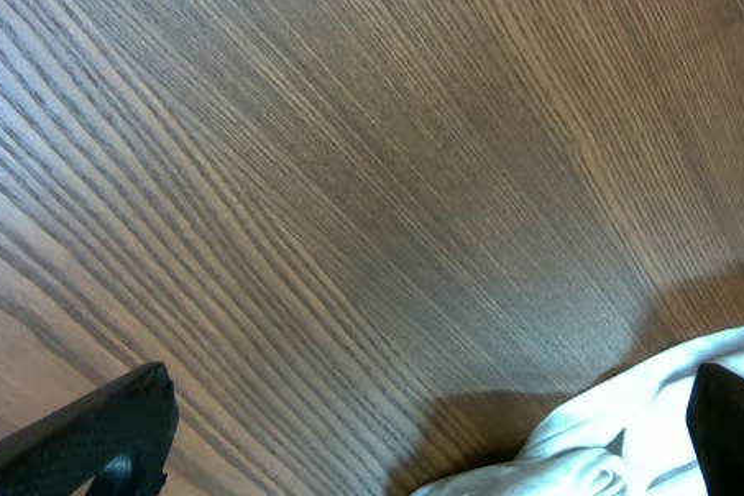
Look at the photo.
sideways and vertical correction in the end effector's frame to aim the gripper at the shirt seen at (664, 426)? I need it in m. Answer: Right: 0.127 m, down: 0.170 m
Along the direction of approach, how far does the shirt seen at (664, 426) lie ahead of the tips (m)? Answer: 0.139 m
